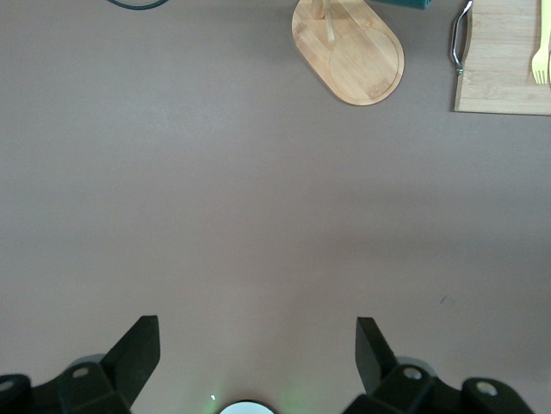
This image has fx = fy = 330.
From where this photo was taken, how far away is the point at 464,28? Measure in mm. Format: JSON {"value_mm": 564}
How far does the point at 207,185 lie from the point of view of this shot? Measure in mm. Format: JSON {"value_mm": 628}
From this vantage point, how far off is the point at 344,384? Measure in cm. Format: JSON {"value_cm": 69.5}
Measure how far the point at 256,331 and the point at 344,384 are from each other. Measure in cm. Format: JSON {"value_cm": 21.9}
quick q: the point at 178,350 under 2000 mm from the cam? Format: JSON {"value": true}
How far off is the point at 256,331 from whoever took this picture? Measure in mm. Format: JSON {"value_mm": 679}
